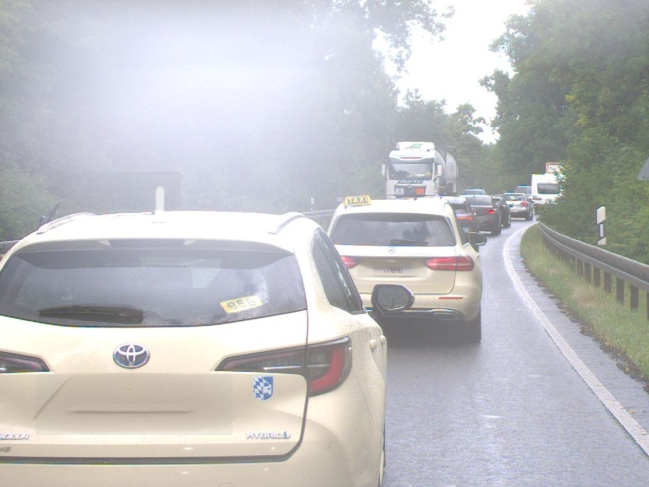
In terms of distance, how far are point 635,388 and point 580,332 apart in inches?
247

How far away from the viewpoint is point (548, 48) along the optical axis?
58.8m

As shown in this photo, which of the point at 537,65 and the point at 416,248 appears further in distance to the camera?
the point at 537,65

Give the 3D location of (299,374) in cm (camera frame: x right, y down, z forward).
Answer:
(-9, 47, 689)

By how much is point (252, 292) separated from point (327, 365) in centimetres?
82

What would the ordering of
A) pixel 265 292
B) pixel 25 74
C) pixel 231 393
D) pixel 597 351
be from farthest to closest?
pixel 25 74, pixel 597 351, pixel 265 292, pixel 231 393

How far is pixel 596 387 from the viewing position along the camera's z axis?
15.1 m

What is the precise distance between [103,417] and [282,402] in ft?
2.06

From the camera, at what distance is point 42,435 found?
22.3ft

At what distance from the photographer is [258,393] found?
6.77 metres

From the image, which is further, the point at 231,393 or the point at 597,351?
the point at 597,351

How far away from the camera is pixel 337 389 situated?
6882 mm

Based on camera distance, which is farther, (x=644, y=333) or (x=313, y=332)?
(x=644, y=333)

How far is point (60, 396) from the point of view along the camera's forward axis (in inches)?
267

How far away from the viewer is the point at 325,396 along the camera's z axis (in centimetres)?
688

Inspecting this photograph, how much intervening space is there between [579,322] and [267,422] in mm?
16725

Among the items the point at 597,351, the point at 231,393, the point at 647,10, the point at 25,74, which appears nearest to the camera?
the point at 231,393

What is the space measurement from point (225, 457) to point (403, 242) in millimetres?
12474

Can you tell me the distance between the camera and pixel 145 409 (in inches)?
267

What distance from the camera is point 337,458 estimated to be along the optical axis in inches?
267

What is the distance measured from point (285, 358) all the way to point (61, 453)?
849mm

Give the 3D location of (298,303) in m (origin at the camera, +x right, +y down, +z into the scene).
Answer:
(-0.09, 0.21, 6.91)

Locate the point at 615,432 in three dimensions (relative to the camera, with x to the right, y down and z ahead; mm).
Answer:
(1882, 1214, 12435)
